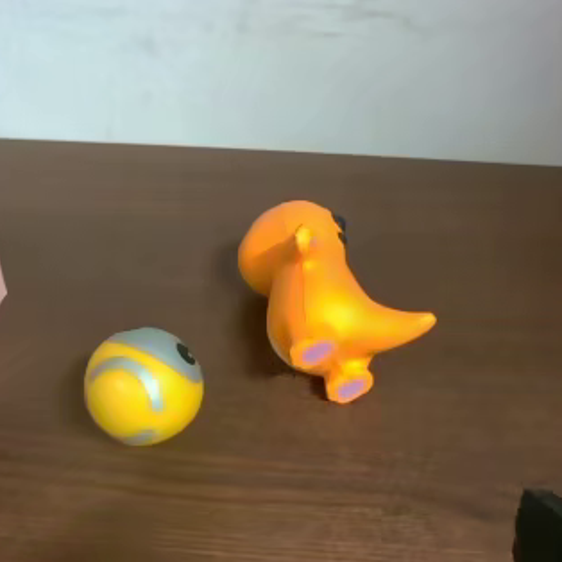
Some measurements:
width of the yellow ball @ (144,387) in scene: 5.7 centimeters
the yellow ball @ (144,387) depth estimate: 27.7 centimeters
